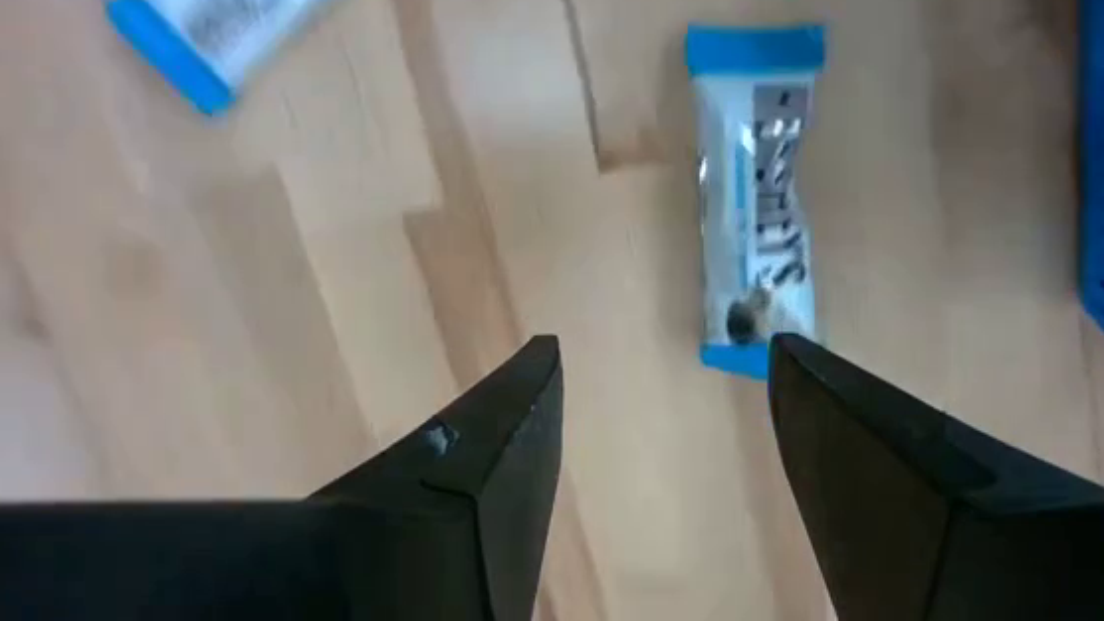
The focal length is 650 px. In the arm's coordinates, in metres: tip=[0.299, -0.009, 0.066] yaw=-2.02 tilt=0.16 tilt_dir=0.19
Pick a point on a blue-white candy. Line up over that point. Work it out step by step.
Blue-white candy: at (758, 205)
Going straight down, the gripper lands at: (686, 270)
Error right in the picture ≈ 0.017 m
Error up in the picture ≈ 0.020 m
Picture right, in the arm's axes = (cos(yaw), sin(yaw)) = (cos(-2.02), sin(-2.02)) = (-0.434, -0.901)
Picture up, in the arm's axes = (-sin(yaw), cos(yaw)) = (0.901, -0.434)
Move = error right × picture right + error up × picture up = 0.017 × (-0.434, -0.901) + 0.020 × (0.901, -0.434) = (0.011, -0.024) m
Goal = tip + move = (0.299, -0.009) + (0.011, -0.024) = (0.310, -0.033) m
Length of the move = √(0.011² + (-0.024)²) = 0.026 m
Lined up before moving (within 0.02 m)? 0.026 ≥ 0.02, so no
